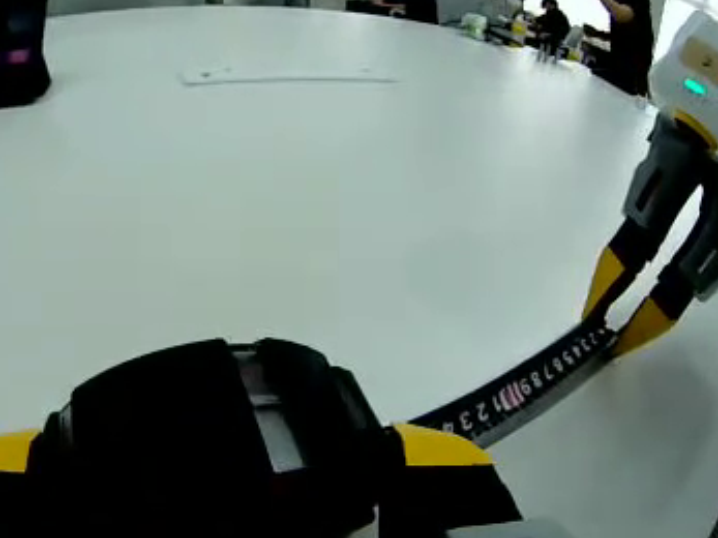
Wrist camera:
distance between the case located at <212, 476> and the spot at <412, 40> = 101.2 cm
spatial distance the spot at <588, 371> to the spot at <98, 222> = 30.1 cm
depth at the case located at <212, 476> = 7.3 cm
